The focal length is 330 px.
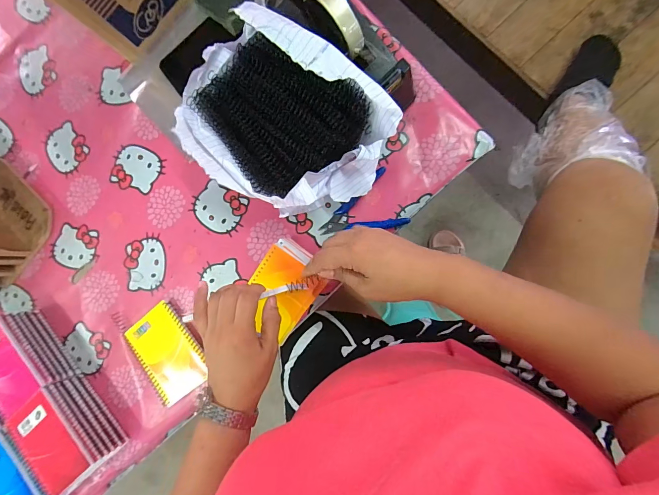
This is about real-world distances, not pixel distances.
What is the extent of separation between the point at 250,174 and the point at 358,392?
0.287 metres

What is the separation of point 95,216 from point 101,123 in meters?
0.153

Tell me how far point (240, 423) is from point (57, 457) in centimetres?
34.2

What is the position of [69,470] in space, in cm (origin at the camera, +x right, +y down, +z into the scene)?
(-36.3, 31.1, 45.9)

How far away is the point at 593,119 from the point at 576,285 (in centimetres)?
37.4

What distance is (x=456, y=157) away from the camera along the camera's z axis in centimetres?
44.4

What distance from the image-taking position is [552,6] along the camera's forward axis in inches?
28.90

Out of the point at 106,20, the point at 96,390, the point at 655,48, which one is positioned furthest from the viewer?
the point at 655,48

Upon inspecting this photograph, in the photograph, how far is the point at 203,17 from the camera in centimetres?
49.6

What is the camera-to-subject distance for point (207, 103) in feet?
1.374

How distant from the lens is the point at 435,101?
447 millimetres

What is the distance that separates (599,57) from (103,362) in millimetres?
1100

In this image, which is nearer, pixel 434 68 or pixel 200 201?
pixel 200 201

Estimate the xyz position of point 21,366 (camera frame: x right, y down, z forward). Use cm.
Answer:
(-45.9, 17.7, 49.0)

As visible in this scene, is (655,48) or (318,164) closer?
(318,164)

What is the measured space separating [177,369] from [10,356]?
24.5 centimetres

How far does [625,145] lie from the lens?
18.60 inches

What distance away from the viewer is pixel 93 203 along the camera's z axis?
21.20 inches

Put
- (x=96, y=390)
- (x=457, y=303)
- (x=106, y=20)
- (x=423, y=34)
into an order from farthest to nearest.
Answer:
(x=423, y=34), (x=96, y=390), (x=106, y=20), (x=457, y=303)

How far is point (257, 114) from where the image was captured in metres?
0.417

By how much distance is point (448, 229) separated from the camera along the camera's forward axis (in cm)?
113.4

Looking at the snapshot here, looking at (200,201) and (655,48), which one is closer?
(200,201)

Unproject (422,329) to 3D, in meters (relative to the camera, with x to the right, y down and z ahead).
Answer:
(0.150, 0.131, 0.529)
